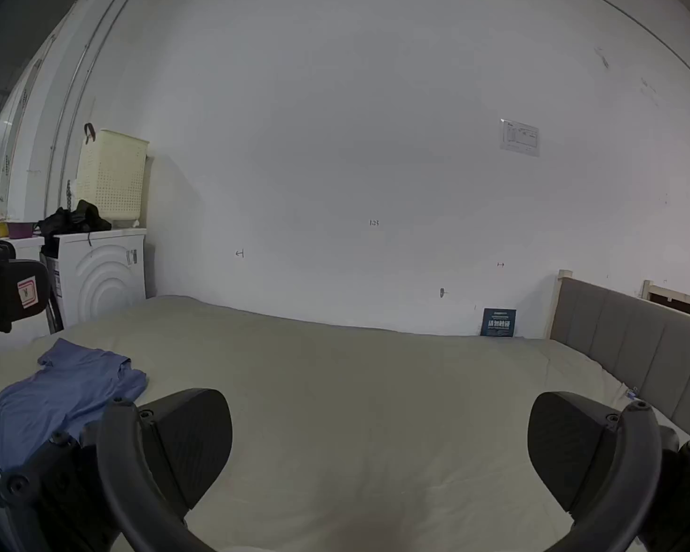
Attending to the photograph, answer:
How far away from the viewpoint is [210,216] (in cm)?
127.9

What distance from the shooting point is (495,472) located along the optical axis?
1.209 ft

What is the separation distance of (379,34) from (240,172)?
1013 millimetres

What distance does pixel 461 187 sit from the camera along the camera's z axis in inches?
42.65

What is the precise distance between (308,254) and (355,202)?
320mm

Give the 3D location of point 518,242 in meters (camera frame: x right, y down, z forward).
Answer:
(0.820, -0.156, 1.079)

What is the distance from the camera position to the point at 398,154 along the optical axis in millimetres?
1100

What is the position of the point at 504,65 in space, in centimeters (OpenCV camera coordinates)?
(79.1, -110.2, 92.5)

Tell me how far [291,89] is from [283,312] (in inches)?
43.66

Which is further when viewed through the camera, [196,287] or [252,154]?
[196,287]

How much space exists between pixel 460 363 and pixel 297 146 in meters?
1.156

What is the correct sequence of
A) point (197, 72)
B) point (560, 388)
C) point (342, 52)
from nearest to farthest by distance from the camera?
point (560, 388) < point (342, 52) < point (197, 72)

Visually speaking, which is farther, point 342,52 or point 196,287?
point 196,287

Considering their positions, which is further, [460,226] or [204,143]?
[204,143]

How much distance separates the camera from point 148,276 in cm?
139.1

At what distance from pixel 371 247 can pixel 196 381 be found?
0.864 meters

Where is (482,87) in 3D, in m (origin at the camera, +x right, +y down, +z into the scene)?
(0.646, -0.931, 0.976)

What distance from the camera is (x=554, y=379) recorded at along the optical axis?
654 mm

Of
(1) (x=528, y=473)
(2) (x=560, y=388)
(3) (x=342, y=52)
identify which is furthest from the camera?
(3) (x=342, y=52)

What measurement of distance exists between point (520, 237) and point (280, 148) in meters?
1.232

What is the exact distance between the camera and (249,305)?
1.309 m

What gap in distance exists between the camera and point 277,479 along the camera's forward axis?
375 mm

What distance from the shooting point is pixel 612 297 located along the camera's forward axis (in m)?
0.630
